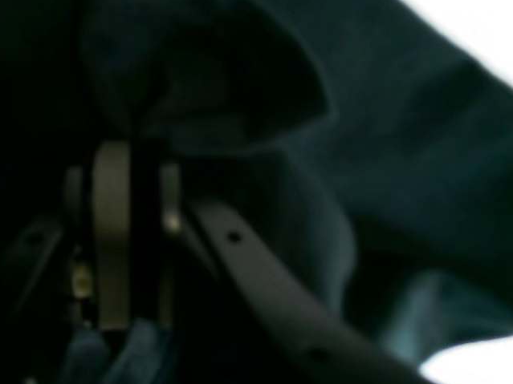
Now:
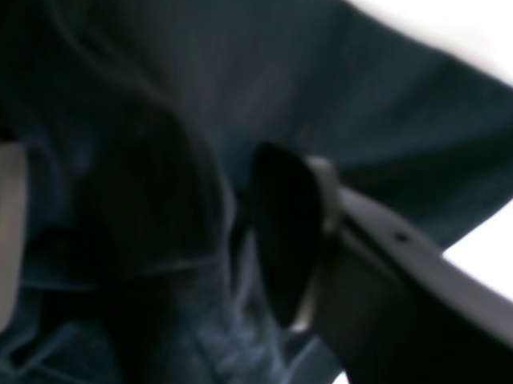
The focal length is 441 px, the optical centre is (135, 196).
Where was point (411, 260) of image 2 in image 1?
on the gripper
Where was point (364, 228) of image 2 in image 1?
on the gripper
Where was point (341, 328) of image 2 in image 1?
on the gripper
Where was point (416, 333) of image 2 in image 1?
on the gripper
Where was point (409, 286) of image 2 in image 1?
on the gripper
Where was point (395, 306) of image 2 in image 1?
on the gripper
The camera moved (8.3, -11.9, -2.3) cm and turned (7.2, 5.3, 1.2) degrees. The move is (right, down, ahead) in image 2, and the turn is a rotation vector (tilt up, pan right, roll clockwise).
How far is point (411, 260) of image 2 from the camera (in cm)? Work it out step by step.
Match in image 1: it moves with the camera, so can't triangulate
Depth ≈ 6.7 cm
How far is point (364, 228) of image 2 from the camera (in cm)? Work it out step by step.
Match in image 1: it moves with the camera, so can't triangulate
Depth ≈ 7.4 cm
